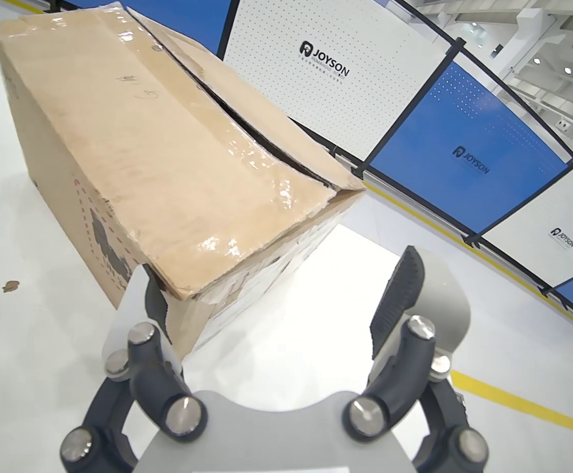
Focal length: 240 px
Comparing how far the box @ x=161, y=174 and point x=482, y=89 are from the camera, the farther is point x=482, y=89.
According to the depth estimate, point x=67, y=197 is 18.6 centimetres from the camera.
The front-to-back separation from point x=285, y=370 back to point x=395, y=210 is 181.4 centimetres.
